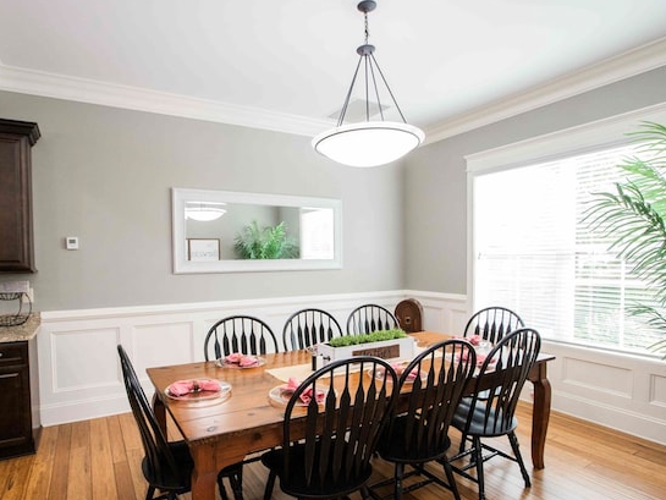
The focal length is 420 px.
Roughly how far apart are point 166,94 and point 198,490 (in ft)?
10.8

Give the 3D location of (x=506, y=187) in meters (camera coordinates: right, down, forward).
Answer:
(1.69, -0.61, 4.10)

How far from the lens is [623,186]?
2570mm

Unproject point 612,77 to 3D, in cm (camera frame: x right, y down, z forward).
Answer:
(215, -132, 325)

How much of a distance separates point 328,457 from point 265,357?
3.52 ft

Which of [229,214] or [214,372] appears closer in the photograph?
[214,372]

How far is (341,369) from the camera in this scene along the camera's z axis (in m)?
2.34

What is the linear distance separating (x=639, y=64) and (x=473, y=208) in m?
1.76

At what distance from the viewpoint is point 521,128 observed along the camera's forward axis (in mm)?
3912

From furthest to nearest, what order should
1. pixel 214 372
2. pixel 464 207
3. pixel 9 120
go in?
pixel 464 207 > pixel 9 120 > pixel 214 372

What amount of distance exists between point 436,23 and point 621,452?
10.3 ft

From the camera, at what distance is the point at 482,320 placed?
429cm

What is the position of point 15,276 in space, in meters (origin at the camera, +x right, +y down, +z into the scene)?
(-2.49, 0.21, 3.26)

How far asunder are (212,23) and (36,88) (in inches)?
69.1

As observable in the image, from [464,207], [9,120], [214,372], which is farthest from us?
[464,207]

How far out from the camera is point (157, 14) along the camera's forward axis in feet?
8.27

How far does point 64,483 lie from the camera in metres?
2.51

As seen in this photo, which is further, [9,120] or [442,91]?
[442,91]

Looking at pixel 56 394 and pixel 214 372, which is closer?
pixel 214 372

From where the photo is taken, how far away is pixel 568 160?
3575 millimetres

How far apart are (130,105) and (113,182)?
69 cm

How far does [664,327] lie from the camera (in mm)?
2631

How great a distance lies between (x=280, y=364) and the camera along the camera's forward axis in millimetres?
2531
